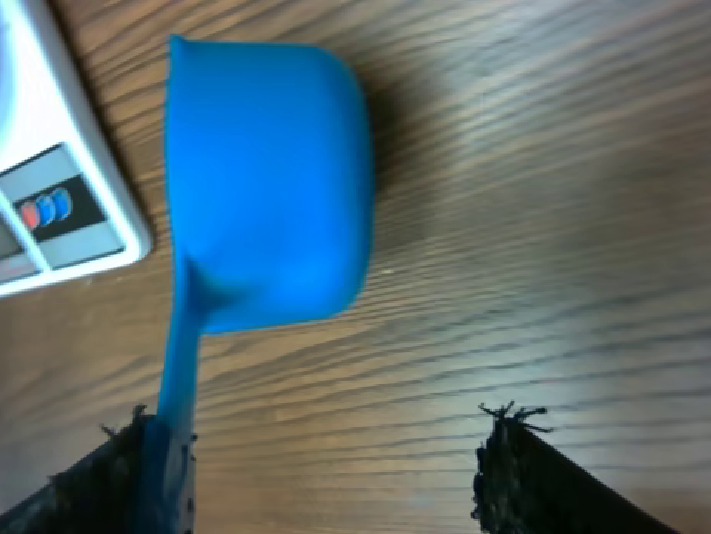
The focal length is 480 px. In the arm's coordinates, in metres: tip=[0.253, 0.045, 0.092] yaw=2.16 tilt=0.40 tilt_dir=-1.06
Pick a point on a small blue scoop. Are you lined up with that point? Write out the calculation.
Small blue scoop: at (270, 160)
Where the gripper would land: (446, 258)
Gap right in the picture ≈ -0.032 m
Gap up in the picture ≈ 0.047 m
Picture right, in the arm's axes = (cos(yaw), sin(yaw)) = (cos(2.16), sin(2.16)) = (-0.556, 0.831)
Picture up, in the arm's axes = (-sin(yaw), cos(yaw)) = (-0.831, -0.556)
Move = gap right × picture right + gap up × picture up = -0.032 × (-0.556, 0.831) + 0.047 × (-0.831, -0.556) = (-0.021, -0.053) m
Target = tip + move = (0.253, 0.045) + (-0.021, -0.053) = (0.232, -0.008) m
Length of the move = √((-0.021)² + (-0.053)²) = 0.057 m
Lined up (within 0.02 m)? 0.057 ≥ 0.02, so no
